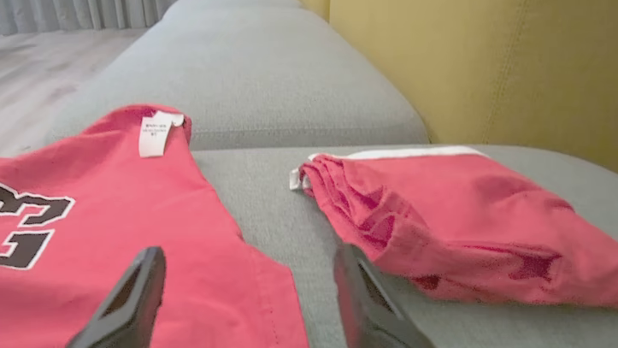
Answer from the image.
(1) Checking: how far is pixel 502,173 from my camera right now? I need it in mm.
Solution: Roughly 293 mm from the viewpoint.
(2) Depth estimate for the yellow backrest @ 508,12, please. I need it in mm.
Solution: I'd estimate 525 mm.
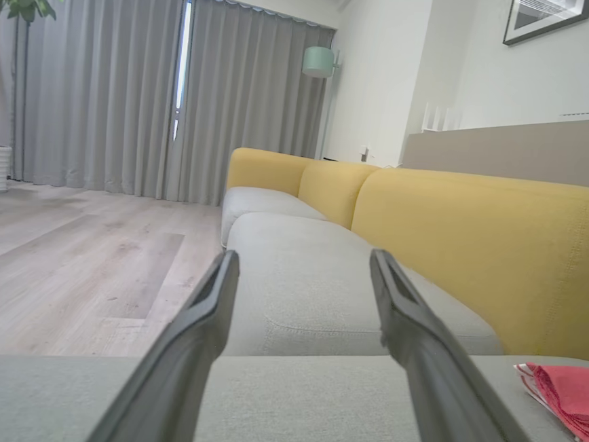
(3) Checking: how far is the yellow backrest @ 499,246 from my camera right now? I need it in mm.
Solution: Roughly 793 mm from the viewpoint.
(4) Depth estimate for pixel 312,348, please. I need it in mm.
Solution: I'd estimate 565 mm.
